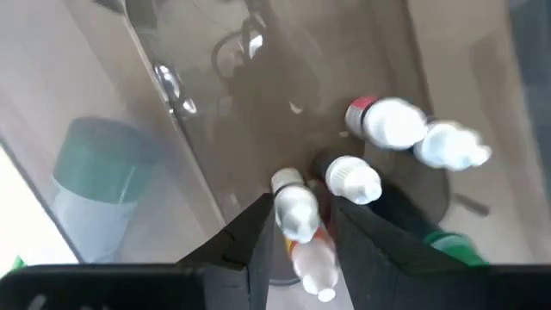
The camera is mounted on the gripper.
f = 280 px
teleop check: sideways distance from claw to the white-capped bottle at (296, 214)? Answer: Maybe 0.3 cm left.
